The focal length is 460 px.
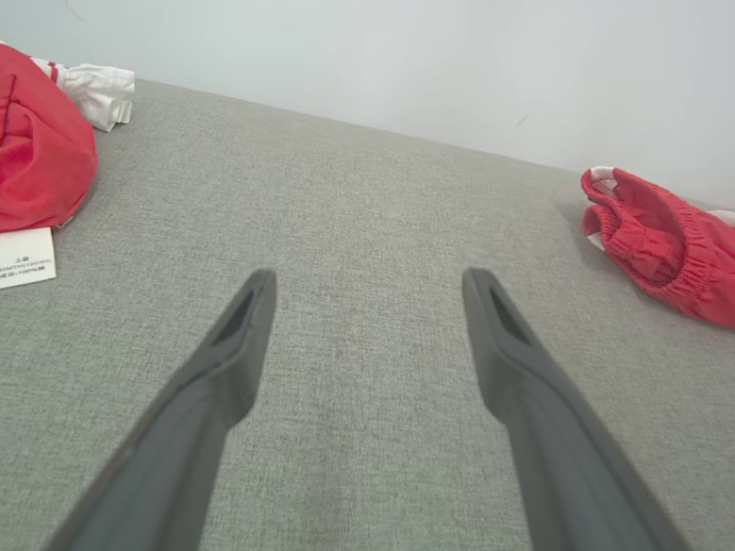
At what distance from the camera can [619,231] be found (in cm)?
29.4

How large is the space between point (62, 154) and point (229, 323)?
0.206 m

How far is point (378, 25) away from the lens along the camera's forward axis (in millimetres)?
543

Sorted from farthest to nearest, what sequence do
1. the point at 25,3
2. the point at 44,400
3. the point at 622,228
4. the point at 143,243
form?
1. the point at 25,3
2. the point at 622,228
3. the point at 143,243
4. the point at 44,400

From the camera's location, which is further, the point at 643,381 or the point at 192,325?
the point at 643,381

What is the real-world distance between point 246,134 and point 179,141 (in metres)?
0.055

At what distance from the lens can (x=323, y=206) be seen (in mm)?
301

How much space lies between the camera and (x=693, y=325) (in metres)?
0.297

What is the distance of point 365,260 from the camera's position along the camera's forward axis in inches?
10.57

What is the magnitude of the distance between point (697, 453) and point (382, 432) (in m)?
0.166

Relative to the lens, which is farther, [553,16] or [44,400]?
[553,16]

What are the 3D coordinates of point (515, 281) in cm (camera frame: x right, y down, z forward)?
(9.3, 0.4, 28.5)

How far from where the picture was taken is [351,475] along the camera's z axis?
182 mm

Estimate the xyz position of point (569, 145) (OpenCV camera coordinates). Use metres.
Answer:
(0.288, -0.185, 0.642)

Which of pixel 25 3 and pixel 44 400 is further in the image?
pixel 25 3

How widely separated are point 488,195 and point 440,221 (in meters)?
0.075

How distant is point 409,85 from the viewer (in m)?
0.586

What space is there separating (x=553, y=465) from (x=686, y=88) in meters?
0.724

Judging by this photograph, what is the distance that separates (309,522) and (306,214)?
179mm

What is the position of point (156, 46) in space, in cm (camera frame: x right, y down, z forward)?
(-26.0, -28.2, 54.7)

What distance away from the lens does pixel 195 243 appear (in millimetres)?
249

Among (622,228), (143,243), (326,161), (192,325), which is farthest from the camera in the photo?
(326,161)

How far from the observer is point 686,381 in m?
0.258
